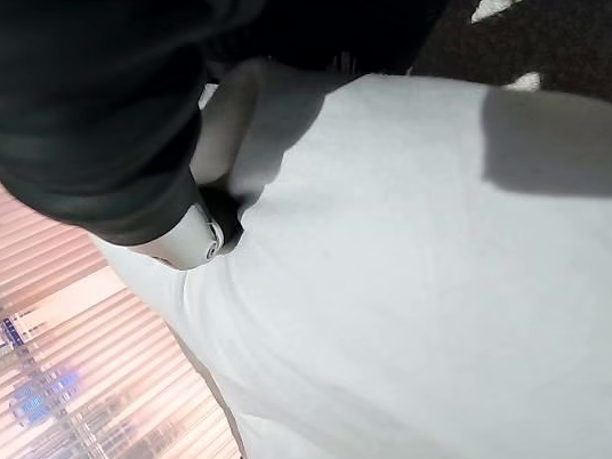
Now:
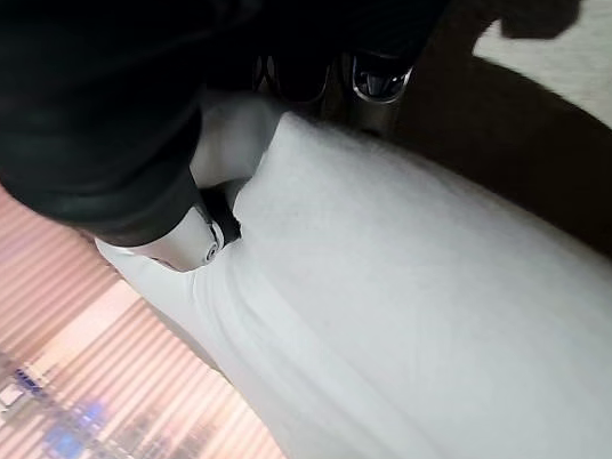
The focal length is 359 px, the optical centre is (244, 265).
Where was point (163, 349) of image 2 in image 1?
[151, 336]
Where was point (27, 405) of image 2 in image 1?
[6, 357]
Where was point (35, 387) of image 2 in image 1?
[19, 341]
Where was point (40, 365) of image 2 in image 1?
[28, 320]
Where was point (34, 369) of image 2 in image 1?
[22, 322]
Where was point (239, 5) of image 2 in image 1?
on the gripper
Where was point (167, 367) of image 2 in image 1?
[153, 355]
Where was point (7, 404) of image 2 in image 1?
out of view
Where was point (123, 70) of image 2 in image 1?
on the gripper
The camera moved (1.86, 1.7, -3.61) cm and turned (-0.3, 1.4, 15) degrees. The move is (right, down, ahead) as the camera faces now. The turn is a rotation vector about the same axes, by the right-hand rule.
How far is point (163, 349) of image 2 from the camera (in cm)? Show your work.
Same point in image 1: (151, 336)
Lens distortion: small
With the camera's turn undone = (151, 336) rotated by (0.3, -1.4, -15) degrees = (163, 357)
Disparity in y = 357 - 349 = 8 px, too small to triangulate
Depth: about 129.8 cm
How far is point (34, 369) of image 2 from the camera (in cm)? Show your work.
Same point in image 1: (22, 322)
Lens distortion: small
With the camera's turn undone = (22, 322) rotated by (0.3, -1.4, -15) degrees = (33, 378)
Disparity in y = 378 - 369 = 9 px, too small to triangulate
Depth: about 108.7 cm
